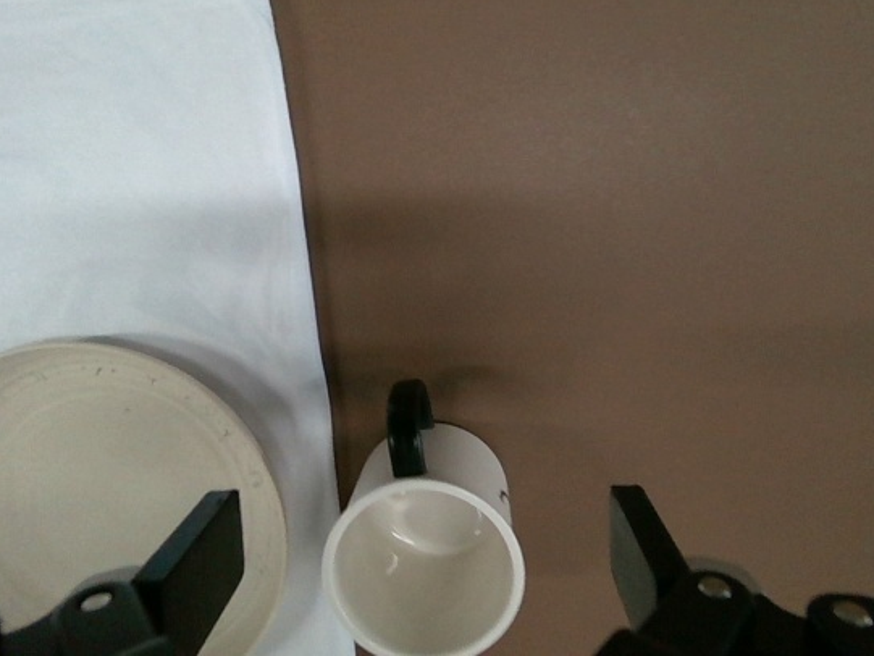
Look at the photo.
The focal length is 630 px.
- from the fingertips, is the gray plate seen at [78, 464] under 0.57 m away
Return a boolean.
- True
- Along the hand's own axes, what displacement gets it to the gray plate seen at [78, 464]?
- It's 0.219 m left, 0.079 m down and 0.198 m forward.
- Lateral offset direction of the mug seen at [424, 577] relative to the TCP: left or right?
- Left, no doubt.
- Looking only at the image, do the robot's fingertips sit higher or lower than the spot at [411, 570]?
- The robot's fingertips are higher in the image.
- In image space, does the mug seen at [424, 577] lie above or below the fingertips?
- In the photo, the mug seen at [424, 577] is below the fingertips.
